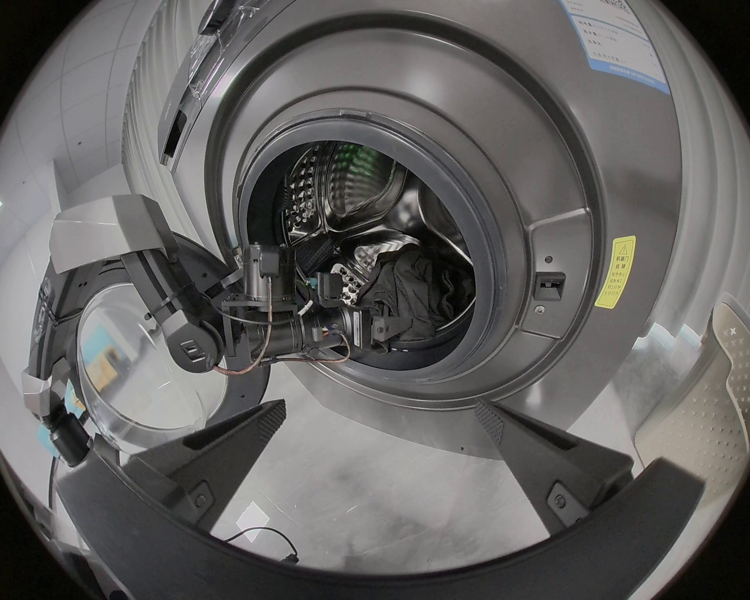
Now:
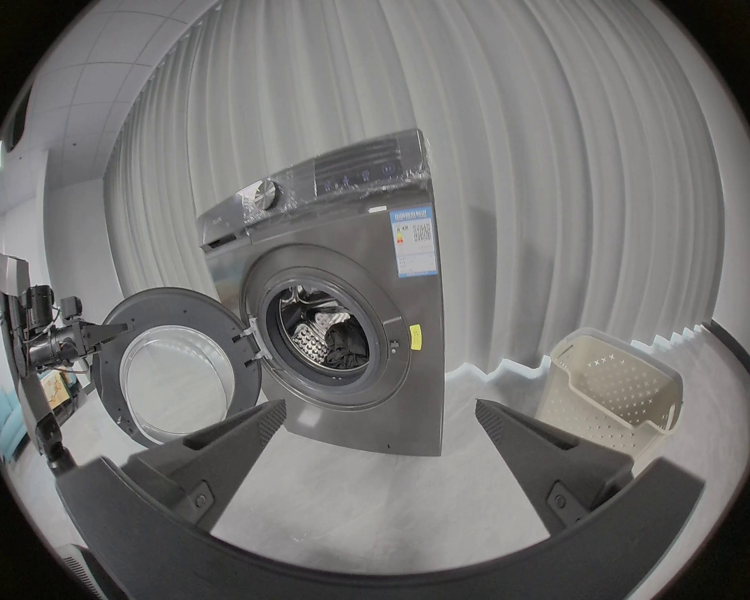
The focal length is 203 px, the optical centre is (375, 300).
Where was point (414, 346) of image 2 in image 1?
[604, 297]
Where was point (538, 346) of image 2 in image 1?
[654, 307]
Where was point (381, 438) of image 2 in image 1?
[454, 438]
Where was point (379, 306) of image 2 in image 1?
[525, 170]
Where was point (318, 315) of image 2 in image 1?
[359, 250]
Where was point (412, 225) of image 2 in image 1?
out of view
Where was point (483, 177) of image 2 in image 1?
out of view
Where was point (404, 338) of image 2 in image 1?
[580, 273]
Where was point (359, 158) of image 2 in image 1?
out of view
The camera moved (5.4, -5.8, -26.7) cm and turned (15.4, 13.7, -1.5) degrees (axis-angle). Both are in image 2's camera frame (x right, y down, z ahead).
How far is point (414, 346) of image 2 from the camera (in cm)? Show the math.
In image 1: (604, 297)
Lens distortion: too large to triangulate
Estimated depth ≈ 39.2 cm
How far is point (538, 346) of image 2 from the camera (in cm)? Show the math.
In image 1: (654, 307)
Lens distortion: too large to triangulate
Estimated depth ≈ 72.0 cm
